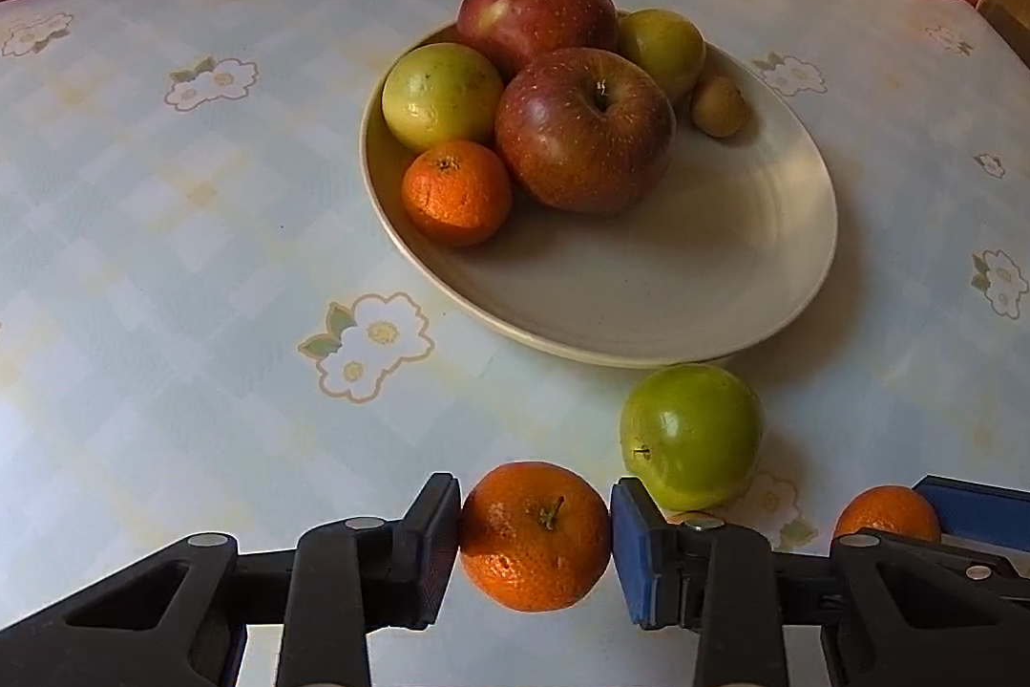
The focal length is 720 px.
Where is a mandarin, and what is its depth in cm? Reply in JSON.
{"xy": [535, 534], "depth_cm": 14.6}
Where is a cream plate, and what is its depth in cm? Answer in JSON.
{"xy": [689, 289], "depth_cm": 27.5}
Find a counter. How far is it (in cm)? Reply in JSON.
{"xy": [67, 250], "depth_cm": 24.6}
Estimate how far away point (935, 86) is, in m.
0.40
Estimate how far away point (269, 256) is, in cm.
25.9
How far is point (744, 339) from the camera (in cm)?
24.3
